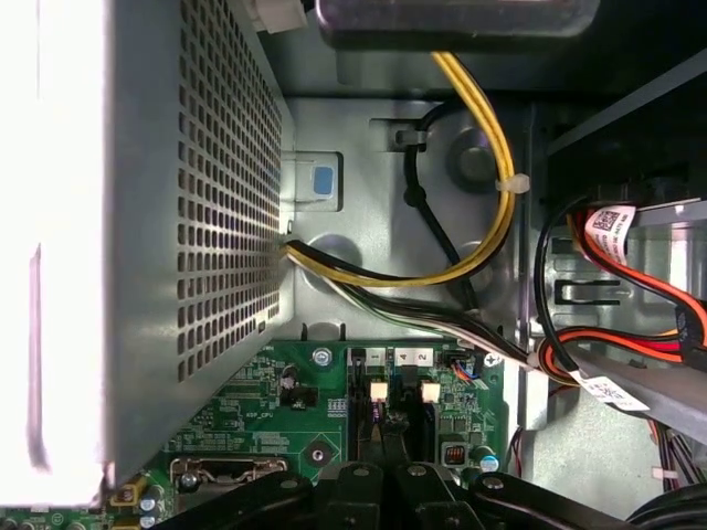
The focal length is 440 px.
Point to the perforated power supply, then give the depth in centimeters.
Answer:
(189, 221), 6.9 centimeters

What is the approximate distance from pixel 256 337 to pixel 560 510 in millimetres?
82

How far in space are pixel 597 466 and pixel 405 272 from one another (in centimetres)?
13.1

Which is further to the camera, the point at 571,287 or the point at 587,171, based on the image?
the point at 571,287

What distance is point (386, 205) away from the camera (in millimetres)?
198

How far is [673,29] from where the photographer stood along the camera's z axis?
124 mm

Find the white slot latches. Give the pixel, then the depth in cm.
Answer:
[378, 389], 18.3 cm

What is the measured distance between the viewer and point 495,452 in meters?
0.189

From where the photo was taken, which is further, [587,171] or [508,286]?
[508,286]

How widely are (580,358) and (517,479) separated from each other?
47 mm

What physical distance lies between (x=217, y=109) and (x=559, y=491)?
22.0 cm

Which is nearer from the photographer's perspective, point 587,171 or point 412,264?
point 587,171

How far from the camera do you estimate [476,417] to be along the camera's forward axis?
19.0 centimetres

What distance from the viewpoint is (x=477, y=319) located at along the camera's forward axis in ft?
0.615

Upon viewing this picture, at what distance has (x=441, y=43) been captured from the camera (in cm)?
4.9

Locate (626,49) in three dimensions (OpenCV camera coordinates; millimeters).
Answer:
(88, -71, 138)

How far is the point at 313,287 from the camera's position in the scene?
19.8cm

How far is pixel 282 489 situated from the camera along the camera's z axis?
0.097m

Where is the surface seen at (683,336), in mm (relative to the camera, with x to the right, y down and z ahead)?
(92, 18, 120)
